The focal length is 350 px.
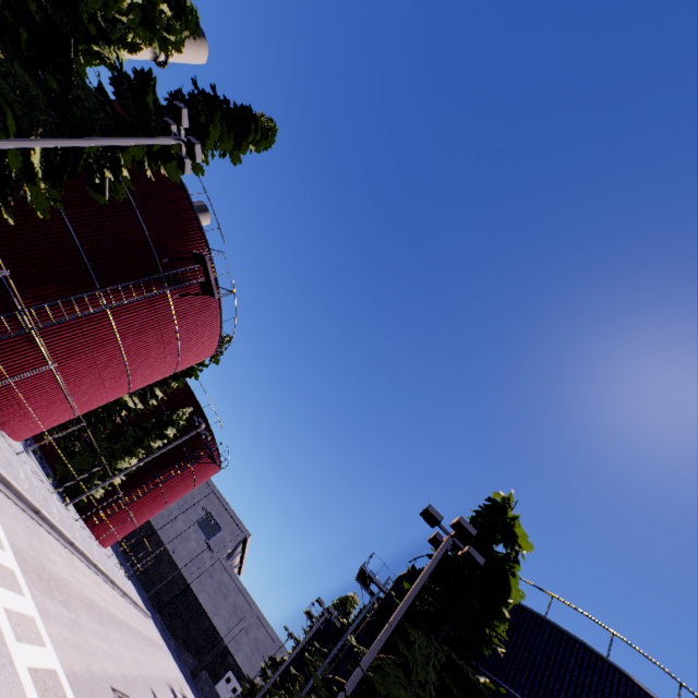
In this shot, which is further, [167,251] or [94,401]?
[94,401]

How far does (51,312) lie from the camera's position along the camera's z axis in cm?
1627

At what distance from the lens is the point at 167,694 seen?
872 inches

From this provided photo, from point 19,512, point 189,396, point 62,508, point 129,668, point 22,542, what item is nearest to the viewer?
point 22,542

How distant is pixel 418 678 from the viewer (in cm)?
1080

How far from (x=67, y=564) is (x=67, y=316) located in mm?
11237

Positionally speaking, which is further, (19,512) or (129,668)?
(129,668)

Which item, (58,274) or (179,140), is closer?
(179,140)

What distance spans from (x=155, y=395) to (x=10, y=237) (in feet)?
62.1

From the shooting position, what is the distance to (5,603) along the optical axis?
7.83 m

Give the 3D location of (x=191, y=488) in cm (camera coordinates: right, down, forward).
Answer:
(-1734, 1530, 3841)

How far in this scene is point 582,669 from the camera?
1248 cm

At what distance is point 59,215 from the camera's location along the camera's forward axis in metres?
15.4

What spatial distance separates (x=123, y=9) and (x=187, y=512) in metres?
65.0

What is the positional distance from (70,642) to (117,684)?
162 inches

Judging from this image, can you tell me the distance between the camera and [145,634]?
28484mm

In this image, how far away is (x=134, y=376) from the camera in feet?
71.5

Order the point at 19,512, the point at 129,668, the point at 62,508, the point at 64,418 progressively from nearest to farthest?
the point at 19,512 → the point at 129,668 → the point at 64,418 → the point at 62,508

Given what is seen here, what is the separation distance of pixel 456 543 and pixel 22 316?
2032cm

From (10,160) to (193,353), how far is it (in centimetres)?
1457

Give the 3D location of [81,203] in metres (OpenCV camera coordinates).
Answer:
(-12.79, -6.96, 16.67)

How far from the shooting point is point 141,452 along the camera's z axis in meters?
29.5

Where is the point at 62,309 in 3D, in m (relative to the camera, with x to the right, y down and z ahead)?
(-13.32, -1.85, 16.23)
